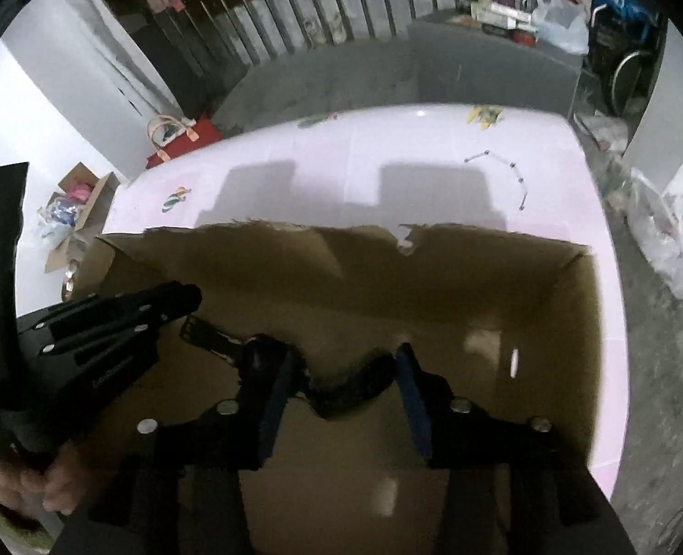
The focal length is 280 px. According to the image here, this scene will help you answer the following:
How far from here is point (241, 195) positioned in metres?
0.286

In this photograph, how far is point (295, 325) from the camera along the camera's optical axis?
204mm

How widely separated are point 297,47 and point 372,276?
86.16 inches

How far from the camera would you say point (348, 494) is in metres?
0.150

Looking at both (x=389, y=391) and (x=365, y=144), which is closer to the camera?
(x=389, y=391)

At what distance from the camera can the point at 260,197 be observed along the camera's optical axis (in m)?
0.275

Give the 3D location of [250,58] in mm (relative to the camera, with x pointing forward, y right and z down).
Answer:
(1584, -689, -1679)

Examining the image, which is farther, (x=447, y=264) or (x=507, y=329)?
(x=507, y=329)

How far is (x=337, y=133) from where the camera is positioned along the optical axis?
285mm

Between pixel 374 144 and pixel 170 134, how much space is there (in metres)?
1.189

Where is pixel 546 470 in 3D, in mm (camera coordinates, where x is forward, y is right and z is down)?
(45, 54, 50)

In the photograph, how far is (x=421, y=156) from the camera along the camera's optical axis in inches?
9.56

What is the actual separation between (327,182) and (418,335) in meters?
0.163

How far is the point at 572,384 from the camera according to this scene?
0.072 meters

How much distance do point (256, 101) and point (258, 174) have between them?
1448 millimetres

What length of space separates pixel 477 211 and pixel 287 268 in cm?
15.9

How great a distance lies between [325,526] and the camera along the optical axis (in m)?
0.141

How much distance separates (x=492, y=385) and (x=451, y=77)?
0.959 m

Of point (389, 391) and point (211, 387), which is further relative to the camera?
point (211, 387)

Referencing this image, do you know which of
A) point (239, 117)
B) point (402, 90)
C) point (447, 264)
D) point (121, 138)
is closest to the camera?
point (447, 264)

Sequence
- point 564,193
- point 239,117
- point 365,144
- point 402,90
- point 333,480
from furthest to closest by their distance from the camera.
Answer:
point 239,117, point 402,90, point 365,144, point 564,193, point 333,480

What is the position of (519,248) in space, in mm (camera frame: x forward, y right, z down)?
(90, 67, -11)

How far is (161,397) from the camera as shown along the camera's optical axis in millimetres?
199
